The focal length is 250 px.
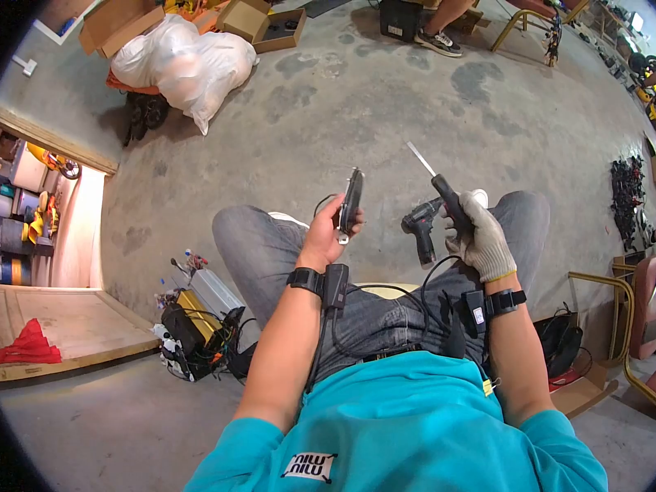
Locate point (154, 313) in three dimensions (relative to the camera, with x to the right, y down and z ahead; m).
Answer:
(-0.813, 0.311, 0.941)

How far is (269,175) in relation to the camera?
89.5cm

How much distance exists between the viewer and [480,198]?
0.725m

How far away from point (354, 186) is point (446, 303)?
0.261 m

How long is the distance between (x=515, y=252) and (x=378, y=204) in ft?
1.761

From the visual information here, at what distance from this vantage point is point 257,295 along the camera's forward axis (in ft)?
1.329

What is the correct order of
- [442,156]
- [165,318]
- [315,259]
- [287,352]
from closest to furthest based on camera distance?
[287,352]
[315,259]
[165,318]
[442,156]

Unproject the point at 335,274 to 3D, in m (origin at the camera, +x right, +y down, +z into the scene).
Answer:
(0.011, 0.043, 0.380)

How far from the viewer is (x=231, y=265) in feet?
1.394

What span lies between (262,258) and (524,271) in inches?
17.93

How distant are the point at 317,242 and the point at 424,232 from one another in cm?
49.7

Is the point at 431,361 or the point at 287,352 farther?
the point at 287,352

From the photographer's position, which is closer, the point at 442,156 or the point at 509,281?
the point at 509,281

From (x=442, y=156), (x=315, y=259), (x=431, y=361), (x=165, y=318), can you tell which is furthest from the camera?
(x=442, y=156)

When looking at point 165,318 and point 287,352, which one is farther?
point 165,318

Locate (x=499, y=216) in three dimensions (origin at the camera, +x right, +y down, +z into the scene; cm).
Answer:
(32.7, -5.7, 39.9)

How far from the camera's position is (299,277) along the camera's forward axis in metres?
0.384

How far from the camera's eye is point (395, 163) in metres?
0.833

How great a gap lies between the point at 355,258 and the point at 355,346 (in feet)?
1.641

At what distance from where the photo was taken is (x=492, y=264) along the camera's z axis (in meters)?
0.334

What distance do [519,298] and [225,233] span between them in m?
0.507

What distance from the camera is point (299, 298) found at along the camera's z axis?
36.8cm

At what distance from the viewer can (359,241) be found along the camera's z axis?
0.844m
